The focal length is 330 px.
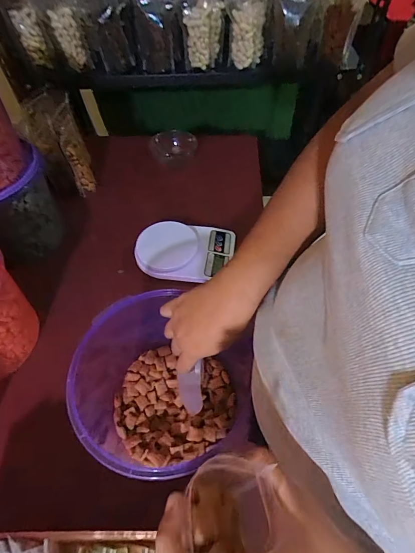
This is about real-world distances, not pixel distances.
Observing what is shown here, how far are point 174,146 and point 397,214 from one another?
830 mm

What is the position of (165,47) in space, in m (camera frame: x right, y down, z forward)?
(-0.104, -0.569, 0.813)

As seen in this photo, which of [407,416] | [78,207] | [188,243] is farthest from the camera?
[78,207]

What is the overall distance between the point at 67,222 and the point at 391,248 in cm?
68.8

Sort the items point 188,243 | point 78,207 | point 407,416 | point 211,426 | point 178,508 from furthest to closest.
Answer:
point 78,207
point 188,243
point 211,426
point 178,508
point 407,416

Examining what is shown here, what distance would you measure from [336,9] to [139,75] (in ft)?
1.67

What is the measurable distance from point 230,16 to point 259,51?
0.10 m

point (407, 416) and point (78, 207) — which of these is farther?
point (78, 207)

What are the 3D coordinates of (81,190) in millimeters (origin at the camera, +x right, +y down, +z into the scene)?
(-309, -212, 806)

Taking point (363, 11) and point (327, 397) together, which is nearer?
point (327, 397)

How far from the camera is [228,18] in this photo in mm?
764

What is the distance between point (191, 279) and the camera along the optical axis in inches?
25.14

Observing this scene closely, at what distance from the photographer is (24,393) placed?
61.4 centimetres

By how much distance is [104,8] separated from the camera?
2.732ft

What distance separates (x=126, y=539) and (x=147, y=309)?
281 millimetres

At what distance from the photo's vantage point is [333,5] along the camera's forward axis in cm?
77.4

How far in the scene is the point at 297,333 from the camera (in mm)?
253

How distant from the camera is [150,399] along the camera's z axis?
0.48 meters

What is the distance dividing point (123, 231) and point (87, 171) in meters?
0.17

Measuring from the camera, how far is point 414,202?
144mm

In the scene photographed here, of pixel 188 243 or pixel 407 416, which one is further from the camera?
pixel 188 243

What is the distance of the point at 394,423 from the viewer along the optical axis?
0.12 meters

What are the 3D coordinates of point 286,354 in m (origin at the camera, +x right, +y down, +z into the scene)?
(0.063, 0.062, 0.260)
